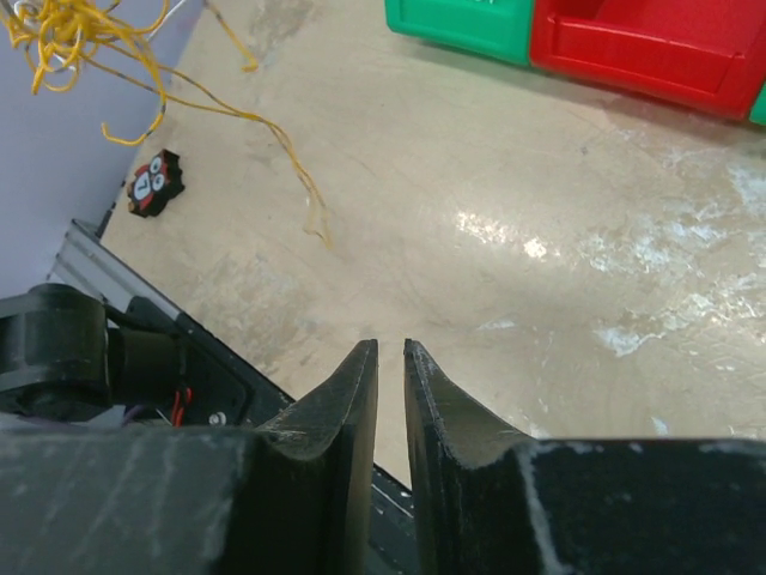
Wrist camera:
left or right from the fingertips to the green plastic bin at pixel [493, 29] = right
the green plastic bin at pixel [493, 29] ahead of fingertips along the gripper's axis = 22.9 cm
